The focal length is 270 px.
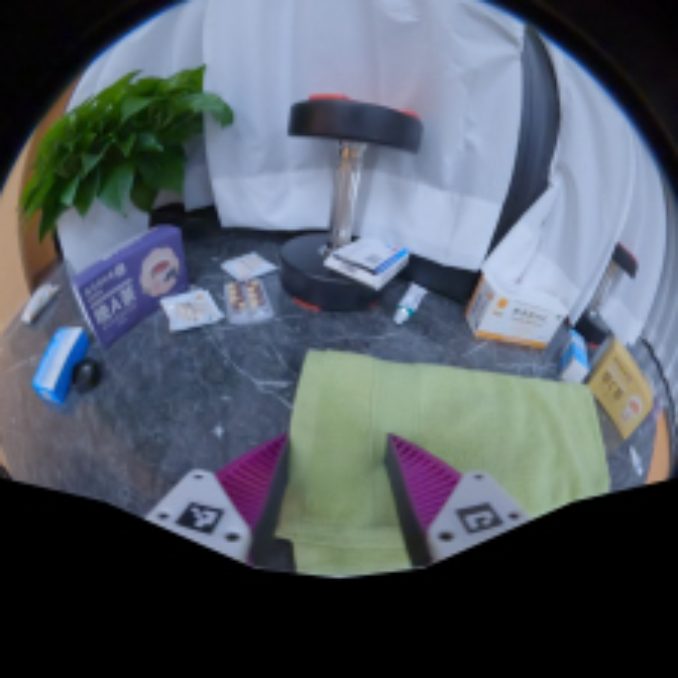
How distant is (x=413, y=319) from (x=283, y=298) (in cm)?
18.3

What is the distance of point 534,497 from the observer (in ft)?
0.502

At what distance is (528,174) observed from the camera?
24.6 cm

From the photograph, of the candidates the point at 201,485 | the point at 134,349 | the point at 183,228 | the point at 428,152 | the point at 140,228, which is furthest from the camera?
the point at 183,228

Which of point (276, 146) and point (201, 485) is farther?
point (276, 146)

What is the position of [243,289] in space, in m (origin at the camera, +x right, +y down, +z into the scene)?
(-0.138, -0.071, 0.361)

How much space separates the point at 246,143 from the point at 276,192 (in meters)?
0.105

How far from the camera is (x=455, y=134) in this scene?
239 millimetres

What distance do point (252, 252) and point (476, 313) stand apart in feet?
1.285

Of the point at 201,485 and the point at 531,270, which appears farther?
the point at 531,270

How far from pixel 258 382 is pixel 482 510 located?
222mm

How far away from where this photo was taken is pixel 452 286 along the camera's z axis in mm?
390

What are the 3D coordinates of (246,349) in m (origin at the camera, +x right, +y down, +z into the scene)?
(-0.102, 0.013, 0.279)

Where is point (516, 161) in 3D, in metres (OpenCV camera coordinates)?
(0.249, -0.248, 0.240)

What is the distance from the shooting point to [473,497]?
3.18 inches

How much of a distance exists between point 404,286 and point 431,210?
0.133 m

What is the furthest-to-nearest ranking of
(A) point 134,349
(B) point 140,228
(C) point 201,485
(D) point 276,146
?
(B) point 140,228, (D) point 276,146, (A) point 134,349, (C) point 201,485

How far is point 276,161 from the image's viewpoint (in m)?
0.342

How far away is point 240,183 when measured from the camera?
1.186 ft

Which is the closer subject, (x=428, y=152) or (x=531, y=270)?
(x=428, y=152)

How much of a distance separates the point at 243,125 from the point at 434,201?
1.013 feet

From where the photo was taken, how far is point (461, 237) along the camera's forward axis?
323mm

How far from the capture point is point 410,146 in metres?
0.227
